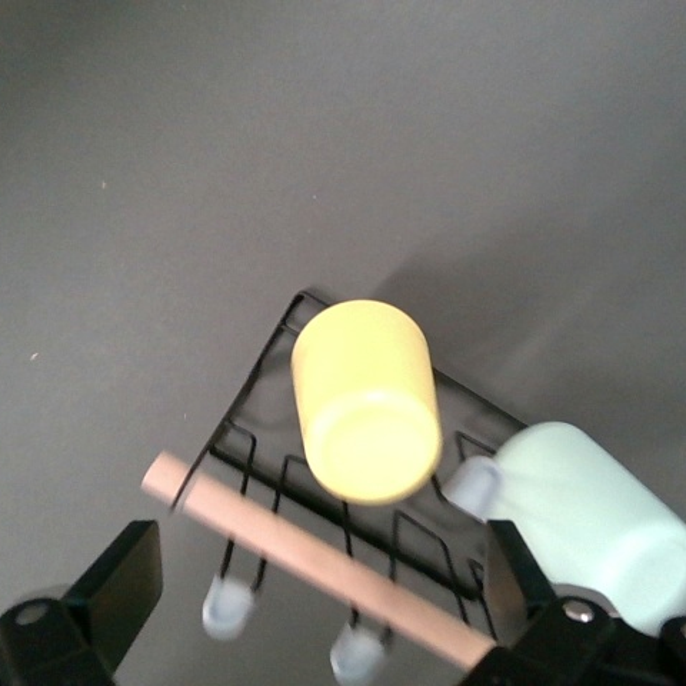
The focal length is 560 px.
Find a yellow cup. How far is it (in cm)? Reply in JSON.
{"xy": [366, 400], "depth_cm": 22.1}
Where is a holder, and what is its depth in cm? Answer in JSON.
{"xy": [273, 358], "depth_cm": 37.6}
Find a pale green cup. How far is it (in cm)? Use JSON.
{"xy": [593, 522], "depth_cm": 24.0}
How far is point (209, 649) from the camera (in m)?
0.423
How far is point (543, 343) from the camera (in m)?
0.375
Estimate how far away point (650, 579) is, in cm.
23.2
